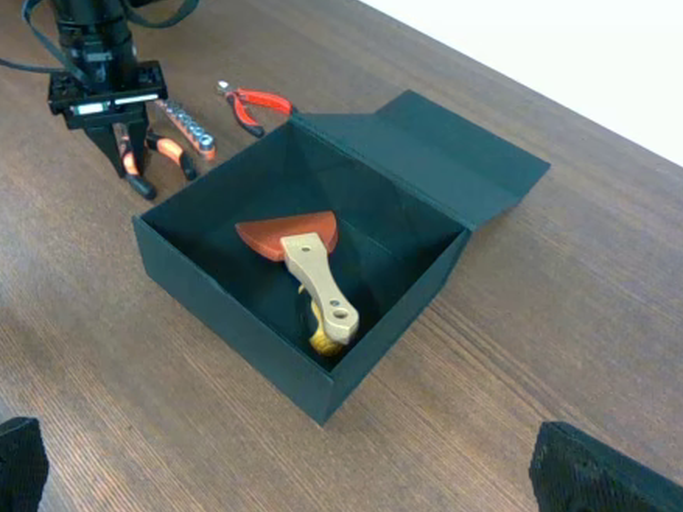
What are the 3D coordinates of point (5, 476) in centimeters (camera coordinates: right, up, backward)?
(-5.5, -3.6, -7.6)

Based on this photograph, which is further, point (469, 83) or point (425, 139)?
point (469, 83)

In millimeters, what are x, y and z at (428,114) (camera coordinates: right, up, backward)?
(107, 177, -647)

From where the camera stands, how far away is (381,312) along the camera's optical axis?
44.9 centimetres

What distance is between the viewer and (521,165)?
0.609 metres

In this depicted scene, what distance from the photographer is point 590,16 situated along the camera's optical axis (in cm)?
63.6

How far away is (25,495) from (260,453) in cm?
29.5

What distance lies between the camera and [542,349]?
0.455m

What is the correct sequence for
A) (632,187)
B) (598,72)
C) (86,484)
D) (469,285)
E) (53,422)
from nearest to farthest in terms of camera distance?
(86,484) → (53,422) → (469,285) → (632,187) → (598,72)

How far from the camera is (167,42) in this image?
67.3 cm

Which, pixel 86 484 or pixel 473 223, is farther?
pixel 473 223

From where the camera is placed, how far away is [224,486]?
0.342 meters

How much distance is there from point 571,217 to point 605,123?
0.655 feet

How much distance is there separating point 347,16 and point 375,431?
25.15 inches

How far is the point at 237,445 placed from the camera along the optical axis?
0.360m

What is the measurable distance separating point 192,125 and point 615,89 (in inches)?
20.40

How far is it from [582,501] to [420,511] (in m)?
0.305

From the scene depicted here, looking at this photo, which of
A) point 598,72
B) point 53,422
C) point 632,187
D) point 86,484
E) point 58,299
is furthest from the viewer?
point 598,72

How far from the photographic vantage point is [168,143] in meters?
0.514

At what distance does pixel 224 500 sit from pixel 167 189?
0.308m

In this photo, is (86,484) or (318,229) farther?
(318,229)

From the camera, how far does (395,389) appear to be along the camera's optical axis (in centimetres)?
40.9

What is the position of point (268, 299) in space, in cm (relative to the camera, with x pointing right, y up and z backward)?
(-6.5, -3.8, -43.9)
